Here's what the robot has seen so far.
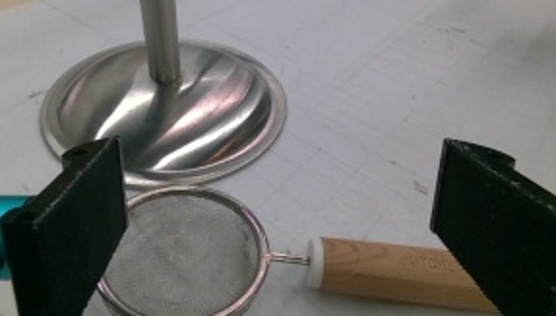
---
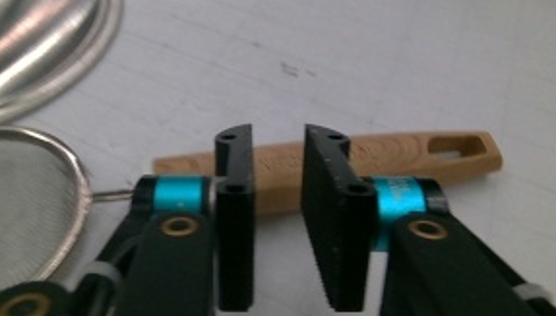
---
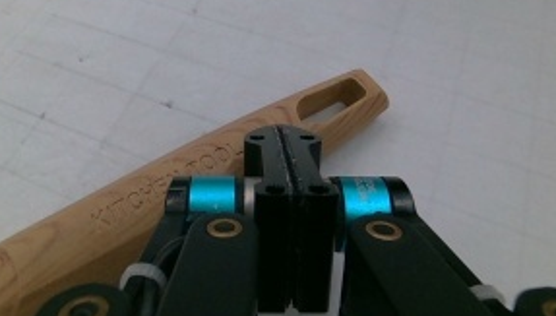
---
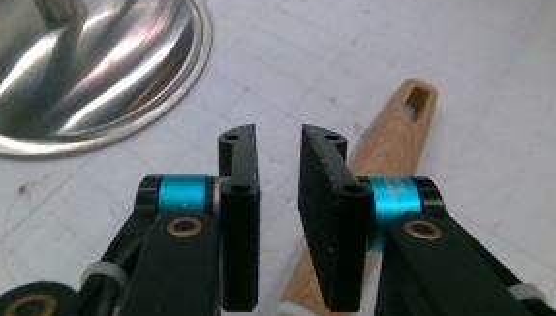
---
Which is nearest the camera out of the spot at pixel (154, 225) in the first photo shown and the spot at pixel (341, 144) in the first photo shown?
the spot at pixel (154, 225) in the first photo shown
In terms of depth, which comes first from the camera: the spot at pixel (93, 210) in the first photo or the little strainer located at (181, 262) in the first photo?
the spot at pixel (93, 210) in the first photo
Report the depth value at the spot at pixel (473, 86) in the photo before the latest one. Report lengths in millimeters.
around 143 mm
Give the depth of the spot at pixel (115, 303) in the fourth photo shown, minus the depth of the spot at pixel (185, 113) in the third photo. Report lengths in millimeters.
-71 mm
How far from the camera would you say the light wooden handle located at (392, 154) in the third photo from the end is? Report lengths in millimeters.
around 142 mm
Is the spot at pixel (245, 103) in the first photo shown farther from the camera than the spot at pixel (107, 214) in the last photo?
yes
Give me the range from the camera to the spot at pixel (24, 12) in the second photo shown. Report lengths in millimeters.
around 180 mm
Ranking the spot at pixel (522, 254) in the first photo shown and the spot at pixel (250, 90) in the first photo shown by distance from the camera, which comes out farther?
the spot at pixel (250, 90) in the first photo shown
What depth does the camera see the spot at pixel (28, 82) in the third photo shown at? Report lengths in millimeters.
around 134 mm
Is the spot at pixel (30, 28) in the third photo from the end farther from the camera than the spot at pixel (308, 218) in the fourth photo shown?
yes
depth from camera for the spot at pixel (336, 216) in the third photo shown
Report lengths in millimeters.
around 77 mm
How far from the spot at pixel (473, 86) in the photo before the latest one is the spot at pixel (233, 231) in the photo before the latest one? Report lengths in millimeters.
around 110 mm
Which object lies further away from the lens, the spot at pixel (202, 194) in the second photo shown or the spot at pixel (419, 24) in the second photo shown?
the spot at pixel (419, 24) in the second photo shown
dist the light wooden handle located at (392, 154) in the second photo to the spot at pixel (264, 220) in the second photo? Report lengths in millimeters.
around 48 mm
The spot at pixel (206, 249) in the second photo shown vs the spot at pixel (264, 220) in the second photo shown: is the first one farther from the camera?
no
